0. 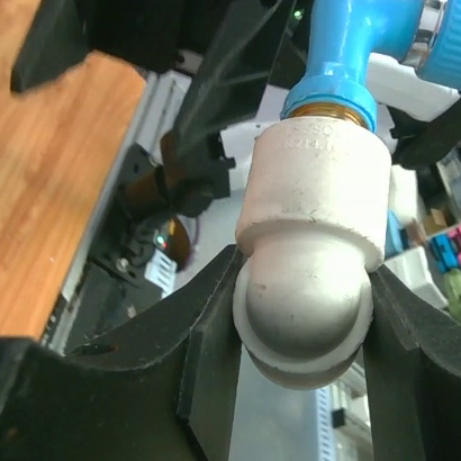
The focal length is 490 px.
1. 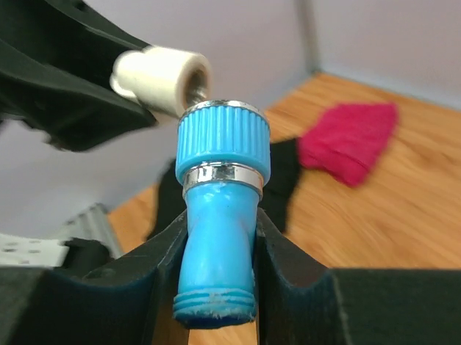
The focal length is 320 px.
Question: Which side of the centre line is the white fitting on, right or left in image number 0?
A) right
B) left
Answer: A) right

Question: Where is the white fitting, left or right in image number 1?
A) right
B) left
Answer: B) left

